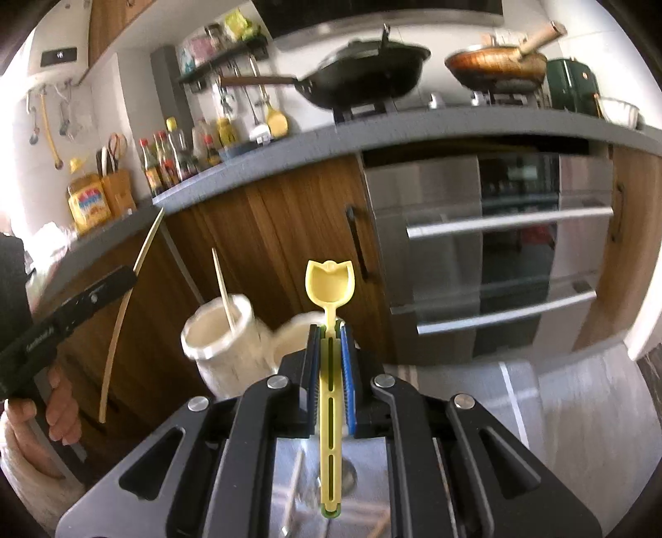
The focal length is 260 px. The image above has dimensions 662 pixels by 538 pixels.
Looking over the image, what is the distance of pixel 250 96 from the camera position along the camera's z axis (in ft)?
2.593

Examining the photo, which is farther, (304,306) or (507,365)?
(304,306)

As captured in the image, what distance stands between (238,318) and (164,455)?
0.704 feet

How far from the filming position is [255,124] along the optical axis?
2.792 ft

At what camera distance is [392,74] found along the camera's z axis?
44.0cm

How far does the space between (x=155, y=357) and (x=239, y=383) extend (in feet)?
1.265

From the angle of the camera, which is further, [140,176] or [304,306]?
[140,176]

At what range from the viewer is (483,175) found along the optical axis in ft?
1.153

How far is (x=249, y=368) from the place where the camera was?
0.697 ft

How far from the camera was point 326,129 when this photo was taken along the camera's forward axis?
1.116 ft

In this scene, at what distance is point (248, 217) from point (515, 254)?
54.1cm

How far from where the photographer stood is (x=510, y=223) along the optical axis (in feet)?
1.114

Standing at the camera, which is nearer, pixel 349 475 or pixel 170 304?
pixel 349 475

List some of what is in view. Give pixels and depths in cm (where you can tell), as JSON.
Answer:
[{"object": "bottles", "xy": [166, 166], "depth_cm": 70.2}, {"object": "white ceramic holder", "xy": [220, 343], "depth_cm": 19.7}, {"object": "counter", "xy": [372, 127], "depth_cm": 32.7}, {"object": "yellow tulip-shaped spoon", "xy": [330, 286], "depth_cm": 13.0}, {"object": "grey checked cloth", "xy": [476, 393]}]

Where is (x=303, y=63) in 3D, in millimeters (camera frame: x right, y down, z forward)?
(-92, -782, 717)

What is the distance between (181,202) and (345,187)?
1.094ft

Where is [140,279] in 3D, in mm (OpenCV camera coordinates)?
(-403, 18, 441)

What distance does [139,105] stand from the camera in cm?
64.9
